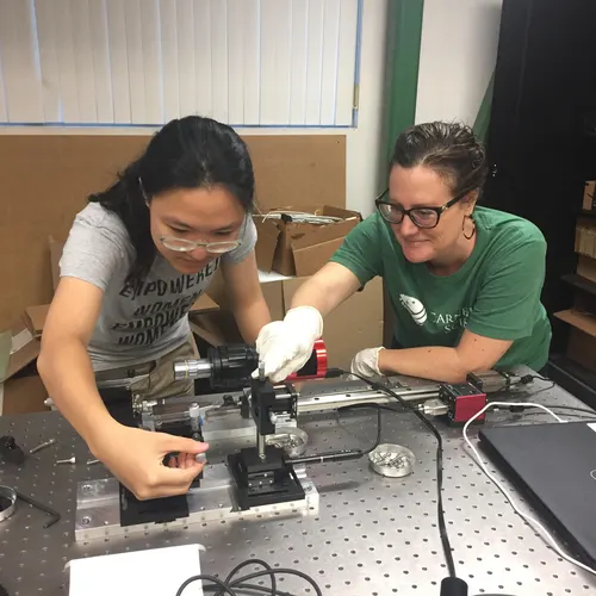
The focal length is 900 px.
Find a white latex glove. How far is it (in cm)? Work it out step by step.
Position in the image: (289, 342)
Opposite edges: (255, 377), (316, 309)
Apparent span = sqrt((316 - 255)^2 + (377 - 309)^2) = 91 px
Actual span ≈ 12.8 cm
Distance = focal length * actual span / apparent span = 900 * 12.8 / 91 = 126.6 cm
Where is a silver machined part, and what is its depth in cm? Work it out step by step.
Position in the image: (199, 507)
Opposite edges: (75, 516), (318, 497)
Apparent span = sqrt((318 - 75)^2 + (516 - 497)^2) = 244 px
Actual span ≈ 30.4 cm
Distance = focal length * actual span / apparent span = 900 * 30.4 / 244 = 112.1 cm
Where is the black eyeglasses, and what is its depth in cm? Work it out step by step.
Position in the image: (413, 212)
Opposite edges: (377, 208), (460, 199)
Apparent span = sqrt((460 - 377)^2 + (208 - 199)^2) = 83 px
Actual span ≈ 13.1 cm
Distance = focal length * actual span / apparent span = 900 * 13.1 / 83 = 142.0 cm
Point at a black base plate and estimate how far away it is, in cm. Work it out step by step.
Position in the image: (264, 478)
Opposite edges: (228, 463), (303, 495)
Apparent span = sqrt((303 - 228)^2 + (495 - 463)^2) = 82 px
Actual span ≈ 10.4 cm
Distance = focal length * actual span / apparent span = 900 * 10.4 / 82 = 114.1 cm
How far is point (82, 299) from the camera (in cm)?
120.6
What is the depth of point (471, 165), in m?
1.417
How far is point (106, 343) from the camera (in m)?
1.517
